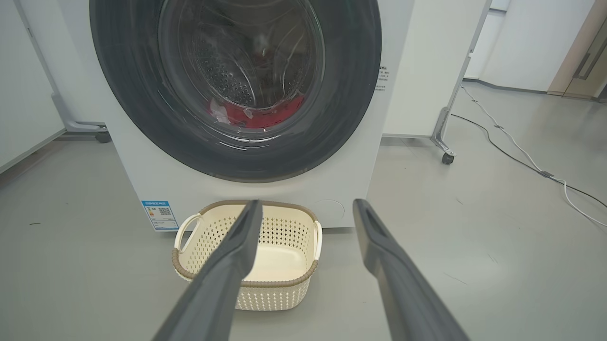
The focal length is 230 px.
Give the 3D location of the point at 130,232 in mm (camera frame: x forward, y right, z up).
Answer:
(544, -424, -126)

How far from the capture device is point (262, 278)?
483mm

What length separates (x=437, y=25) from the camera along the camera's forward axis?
0.840 m

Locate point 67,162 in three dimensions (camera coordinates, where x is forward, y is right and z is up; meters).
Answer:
(0.718, -0.780, 0.060)

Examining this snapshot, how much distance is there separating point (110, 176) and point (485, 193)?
4.025ft

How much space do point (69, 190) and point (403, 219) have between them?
3.070 ft

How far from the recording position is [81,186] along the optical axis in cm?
63.6

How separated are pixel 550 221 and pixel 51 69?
5.680ft

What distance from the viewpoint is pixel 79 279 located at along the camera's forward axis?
43.5cm

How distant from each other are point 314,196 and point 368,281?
0.766ft

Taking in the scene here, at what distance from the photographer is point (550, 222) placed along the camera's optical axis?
691 mm

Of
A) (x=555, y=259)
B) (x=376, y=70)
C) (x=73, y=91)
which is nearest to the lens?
(x=376, y=70)

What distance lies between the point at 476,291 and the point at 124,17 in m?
0.793

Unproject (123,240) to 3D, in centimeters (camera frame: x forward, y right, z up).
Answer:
(52.4, -42.4, -14.0)

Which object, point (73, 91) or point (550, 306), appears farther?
point (73, 91)

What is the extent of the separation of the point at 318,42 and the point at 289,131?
6.09 inches

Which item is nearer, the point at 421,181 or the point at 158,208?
the point at 158,208

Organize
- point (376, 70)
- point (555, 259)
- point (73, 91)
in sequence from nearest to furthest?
point (376, 70) < point (555, 259) < point (73, 91)

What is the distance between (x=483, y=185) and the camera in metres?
0.830

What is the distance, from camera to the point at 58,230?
1.665 feet

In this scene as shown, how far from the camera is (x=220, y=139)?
429 millimetres

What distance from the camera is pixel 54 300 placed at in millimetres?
397

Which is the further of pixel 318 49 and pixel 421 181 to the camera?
pixel 421 181
